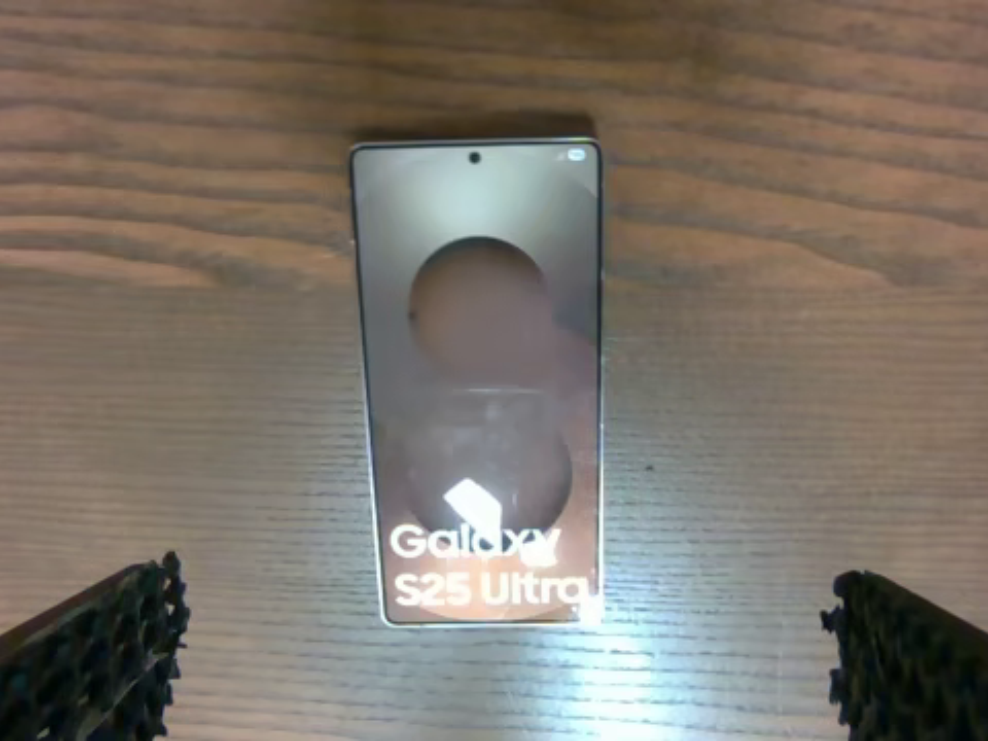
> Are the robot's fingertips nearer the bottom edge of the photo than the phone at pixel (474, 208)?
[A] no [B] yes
B
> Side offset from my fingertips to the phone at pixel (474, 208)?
left 1.5 centimeters
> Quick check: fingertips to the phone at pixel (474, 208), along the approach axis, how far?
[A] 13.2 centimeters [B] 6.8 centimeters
A
